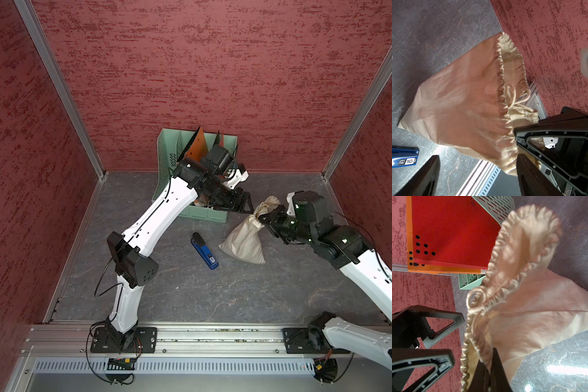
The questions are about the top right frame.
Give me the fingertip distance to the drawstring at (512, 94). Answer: 6.9 cm
